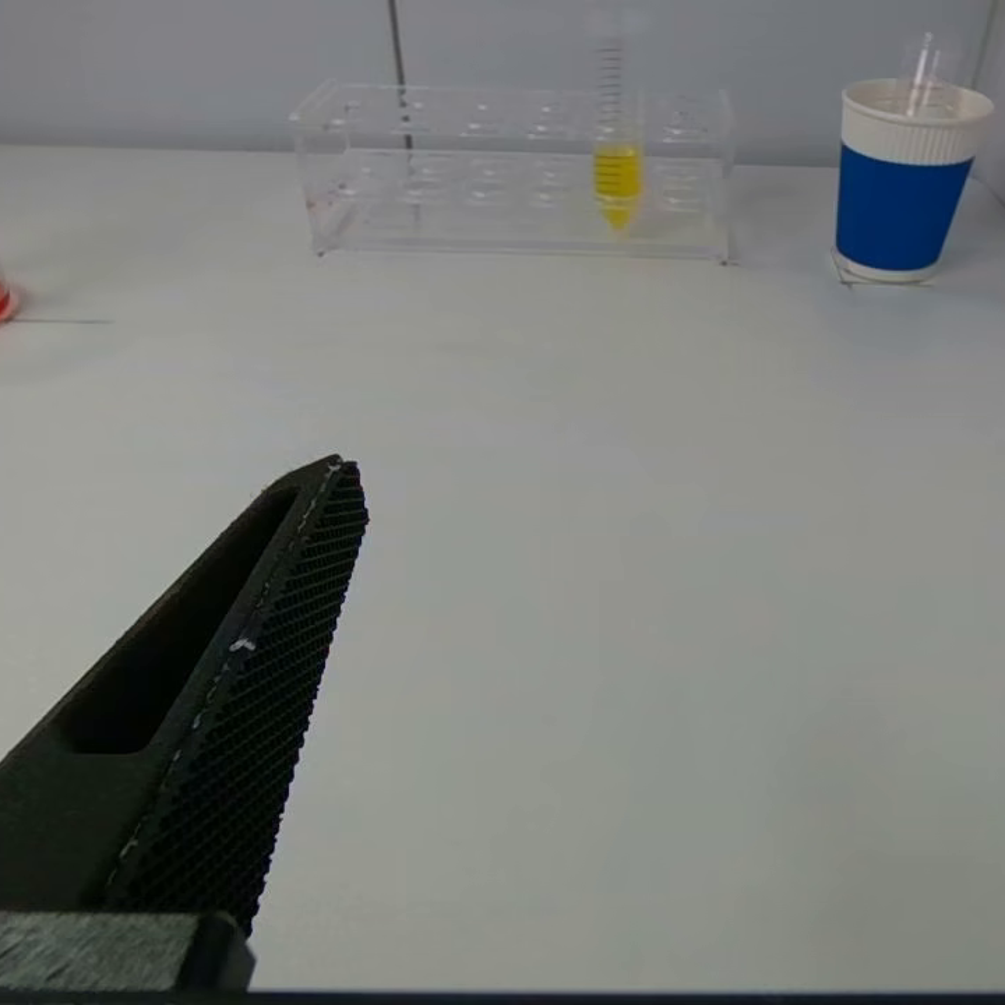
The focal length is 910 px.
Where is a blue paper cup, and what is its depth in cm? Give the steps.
Position in the image: (905, 155)
Edge pixels: (908, 281), (917, 115)
Size in the image = sqrt((917 - 908)^2 + (281 - 115)^2) = 166 px
Physical size: about 8.9 cm
Depth = focal length * physical size / size in the image = 910 * 8.9 / 166 = 48.8 cm
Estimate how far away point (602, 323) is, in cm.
45.6
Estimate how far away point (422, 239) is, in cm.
52.4
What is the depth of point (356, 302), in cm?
46.6
